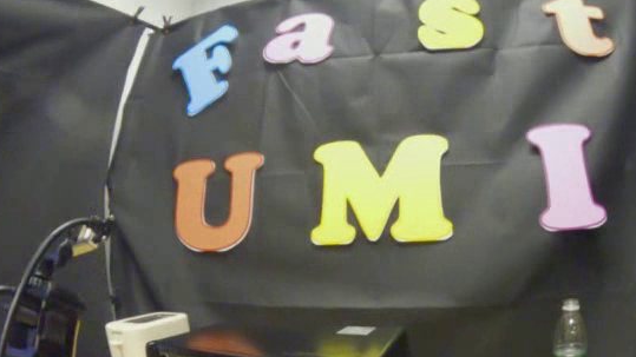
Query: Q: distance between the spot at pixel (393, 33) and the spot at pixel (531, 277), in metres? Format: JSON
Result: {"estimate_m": 0.912}
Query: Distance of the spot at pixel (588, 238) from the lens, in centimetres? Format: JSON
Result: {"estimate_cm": 68.4}
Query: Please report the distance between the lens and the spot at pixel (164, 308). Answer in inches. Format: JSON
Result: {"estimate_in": 42.6}
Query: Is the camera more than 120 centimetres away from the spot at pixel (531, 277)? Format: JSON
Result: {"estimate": false}
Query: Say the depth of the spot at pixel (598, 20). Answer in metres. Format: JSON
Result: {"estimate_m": 0.872}
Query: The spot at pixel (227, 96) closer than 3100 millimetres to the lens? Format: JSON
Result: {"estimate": true}
